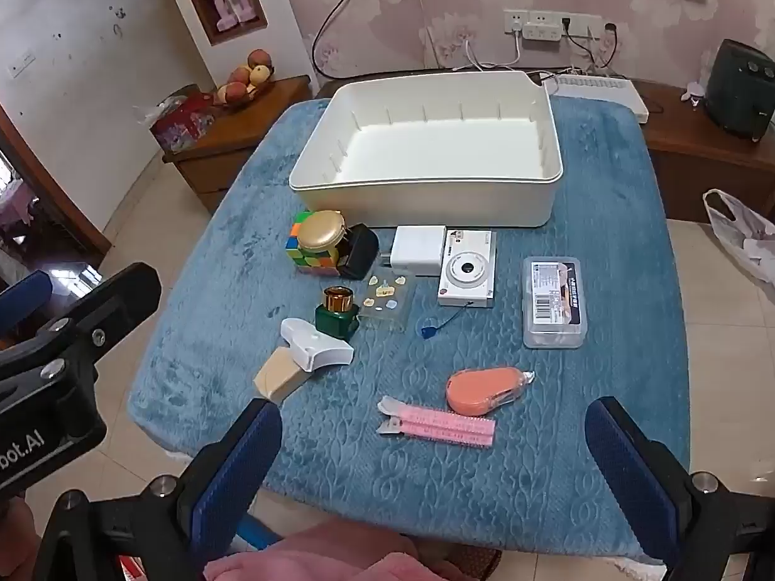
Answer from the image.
[request] The orange tape dispenser is the destination. Which way should the empty white bin at column 315, row 163 be pushed: left or right?
[reply] Right.
[request] To get to the orange tape dispenser, does the empty white bin at column 315, row 163 need to travel up or down in the frame?
[reply] Down.
[request] Is the white charger too big across to fit between gripper fingers set to 3 centimetres? (Y/N)
[reply] Y.
[request] How should the empty white bin at column 315, row 163 be displaced, using the camera's left/right, up/down and forward/back directions, so that it sits where the green bottle at column 337, row 314 is?
[reply] 6.2 centimetres to the right; 19.5 centimetres down; 10.3 centimetres back.
[request] Which side is the orange tape dispenser on compared to the gold-lidded jar in the image, right or left?
[reply] Right.
[request] The pink clip: which way does the white gadget have to move to get there, right or left?
[reply] Right.
[request] For the beige block at column 281, row 373 to end up at the orange tape dispenser, does it shift right or left?
[reply] Right.
[request] If the robot picked up the pink clip and set it down at the empty white bin at column 315, row 163, would the object move farther from the camera or closer to the camera?
[reply] Farther.
